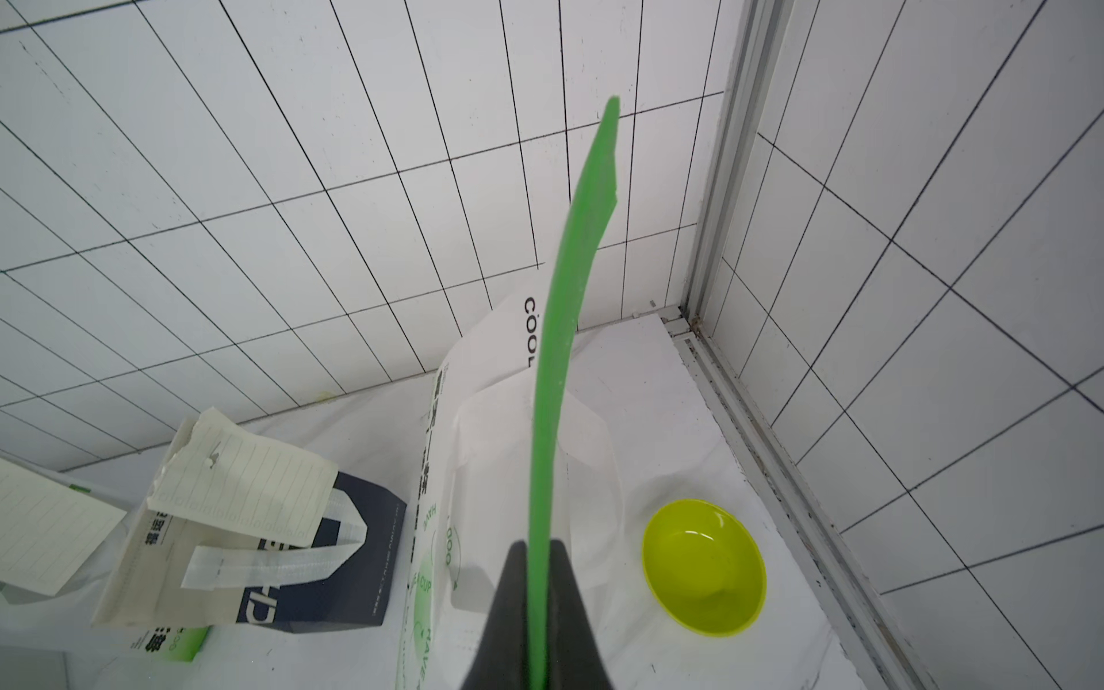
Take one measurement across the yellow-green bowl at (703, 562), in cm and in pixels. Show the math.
Physical size ≈ 11.0 cm
Edges: (658, 600), (750, 535)
Apparent size = √((750 - 658)² + (600 - 535)²) = 113 px
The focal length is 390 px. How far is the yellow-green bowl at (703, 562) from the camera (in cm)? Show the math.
Distance from the camera = focal length · physical size / apparent size = 390 · 11.0 / 113 = 38.0 cm
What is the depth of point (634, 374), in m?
0.573
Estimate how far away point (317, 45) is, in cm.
32.4
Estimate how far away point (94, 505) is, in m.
0.362
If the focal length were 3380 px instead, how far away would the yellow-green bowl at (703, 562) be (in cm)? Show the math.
Distance from the camera = focal length · physical size / apparent size = 3380 · 11.0 / 113 = 329.0 cm
